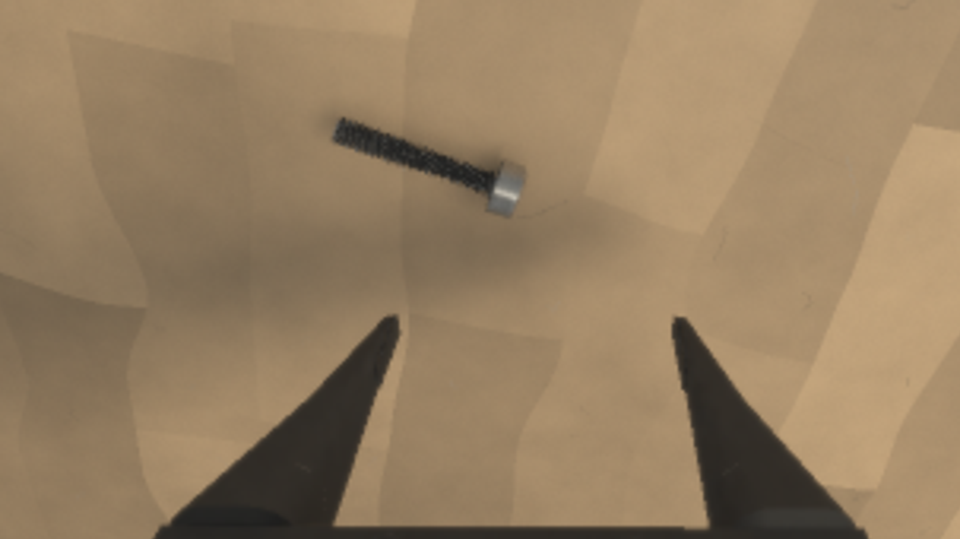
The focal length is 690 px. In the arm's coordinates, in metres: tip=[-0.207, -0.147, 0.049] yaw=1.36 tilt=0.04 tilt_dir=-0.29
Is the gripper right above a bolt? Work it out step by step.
Bolt: pixel (407, 153)
Where the gripper would land: (544, 223)
Error right in the picture ~ -0.034 m
Error up in the picture ~ 0.026 m
Picture right, in the arm's axes = (cos(yaw), sin(yaw)) = (cos(1.36), sin(1.36)) = (0.209, 0.978)
Picture up, in the arm's axes = (-sin(yaw), cos(yaw)) = (-0.978, 0.209)
Move = error right * picture right + error up * picture up = -0.034 * (0.209, 0.978) + 0.026 * (-0.978, 0.209) = (-0.033, -0.028) m
New position = tip + move = (-0.207, -0.147) + (-0.033, -0.028) = (-0.240, -0.175) m
Length of the move = sqrt((-0.033)**2 + (-0.028)**2) = 0.043 m
Lined up (within 0.02 m)? 0.043 >= 0.02, so no
